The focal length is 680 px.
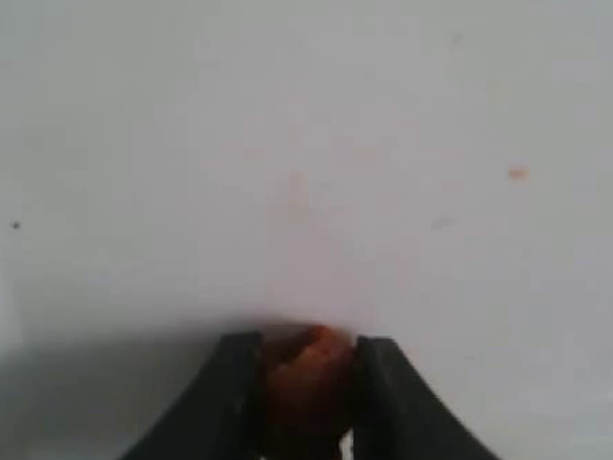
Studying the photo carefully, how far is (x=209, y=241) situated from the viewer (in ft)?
0.36

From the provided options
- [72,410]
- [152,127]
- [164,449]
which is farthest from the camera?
[72,410]

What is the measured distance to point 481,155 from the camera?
0.11 metres

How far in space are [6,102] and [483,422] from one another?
0.10m

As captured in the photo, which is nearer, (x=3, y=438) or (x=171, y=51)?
(x=171, y=51)

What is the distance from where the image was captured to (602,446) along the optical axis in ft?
0.48

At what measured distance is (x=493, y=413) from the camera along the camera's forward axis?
137 mm

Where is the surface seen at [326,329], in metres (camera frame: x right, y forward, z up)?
(0.004, 0.120, -0.017)

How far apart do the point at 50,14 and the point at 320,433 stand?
0.07 m

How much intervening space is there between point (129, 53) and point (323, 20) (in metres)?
0.03

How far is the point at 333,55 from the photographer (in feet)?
0.33

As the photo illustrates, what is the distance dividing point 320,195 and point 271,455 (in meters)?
0.04

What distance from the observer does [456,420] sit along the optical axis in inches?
3.54

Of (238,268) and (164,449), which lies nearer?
(164,449)

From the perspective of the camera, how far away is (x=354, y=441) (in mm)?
120

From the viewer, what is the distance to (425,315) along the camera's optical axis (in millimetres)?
124

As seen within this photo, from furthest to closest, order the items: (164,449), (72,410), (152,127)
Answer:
(72,410) > (152,127) > (164,449)

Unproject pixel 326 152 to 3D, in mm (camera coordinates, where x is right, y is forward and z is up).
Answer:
(3, 107, 12)

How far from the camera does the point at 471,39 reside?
102 mm

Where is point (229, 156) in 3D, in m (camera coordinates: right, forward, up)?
(-0.012, 0.105, 0.011)

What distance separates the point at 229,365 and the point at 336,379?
0.71 inches

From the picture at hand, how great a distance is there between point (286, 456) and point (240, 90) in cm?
5.7

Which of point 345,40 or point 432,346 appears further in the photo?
point 432,346
